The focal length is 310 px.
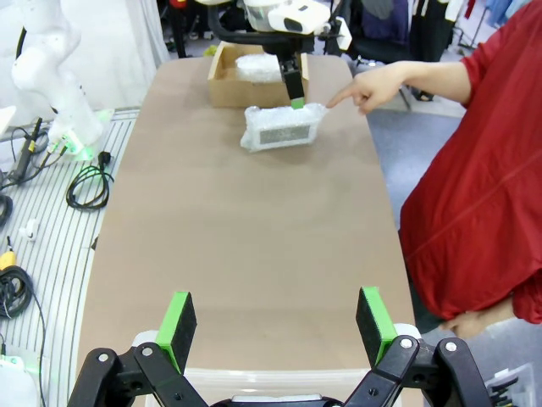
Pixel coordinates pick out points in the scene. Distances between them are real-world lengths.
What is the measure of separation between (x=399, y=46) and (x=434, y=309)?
204.5cm

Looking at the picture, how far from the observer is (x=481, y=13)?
350.8 cm

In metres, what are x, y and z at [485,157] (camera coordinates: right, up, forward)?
(0.368, 0.091, 0.437)

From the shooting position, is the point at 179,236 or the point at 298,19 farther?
the point at 179,236

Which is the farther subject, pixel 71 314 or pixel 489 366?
pixel 489 366

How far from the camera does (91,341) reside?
1.472ft

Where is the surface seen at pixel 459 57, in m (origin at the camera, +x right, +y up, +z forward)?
(2.119, 1.726, 2.726)

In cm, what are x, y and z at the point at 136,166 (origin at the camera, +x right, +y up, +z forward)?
(-30.8, 10.0, 65.6)

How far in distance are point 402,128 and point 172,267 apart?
1993mm

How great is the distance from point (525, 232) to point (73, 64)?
231.8cm

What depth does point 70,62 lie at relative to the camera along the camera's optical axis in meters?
1.555

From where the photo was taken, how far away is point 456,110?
7.249ft

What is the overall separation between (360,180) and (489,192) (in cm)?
27.7

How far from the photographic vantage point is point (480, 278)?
0.472 m

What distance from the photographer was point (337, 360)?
44.7 centimetres

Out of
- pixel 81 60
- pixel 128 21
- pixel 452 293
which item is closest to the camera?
pixel 452 293

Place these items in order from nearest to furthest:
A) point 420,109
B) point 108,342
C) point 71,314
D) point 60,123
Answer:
1. point 108,342
2. point 71,314
3. point 60,123
4. point 420,109

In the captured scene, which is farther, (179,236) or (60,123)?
(60,123)

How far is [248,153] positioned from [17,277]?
0.693m

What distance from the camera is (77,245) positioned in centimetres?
69.6

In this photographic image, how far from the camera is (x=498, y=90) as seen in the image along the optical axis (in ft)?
1.327

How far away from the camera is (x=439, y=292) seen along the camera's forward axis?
1.942 ft

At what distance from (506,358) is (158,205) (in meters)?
1.817
